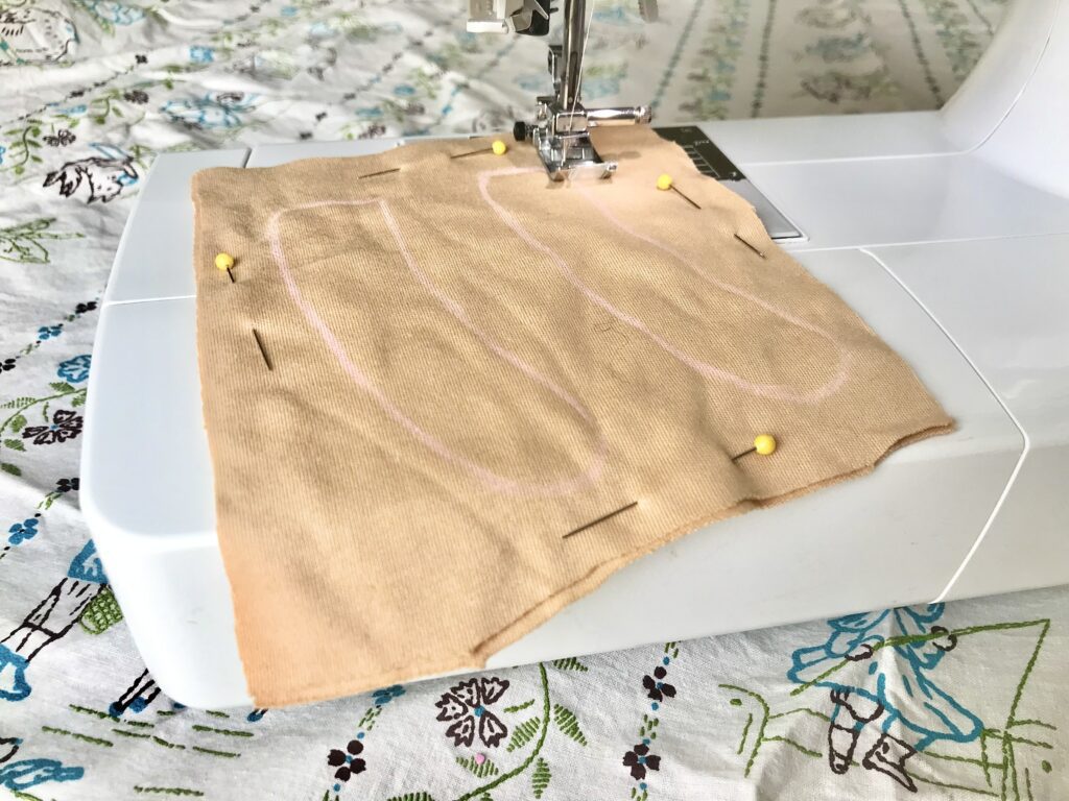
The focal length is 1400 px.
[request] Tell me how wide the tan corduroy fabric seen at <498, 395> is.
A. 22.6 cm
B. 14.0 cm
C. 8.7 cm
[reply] B
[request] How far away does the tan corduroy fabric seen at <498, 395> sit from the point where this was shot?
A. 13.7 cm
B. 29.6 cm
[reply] B
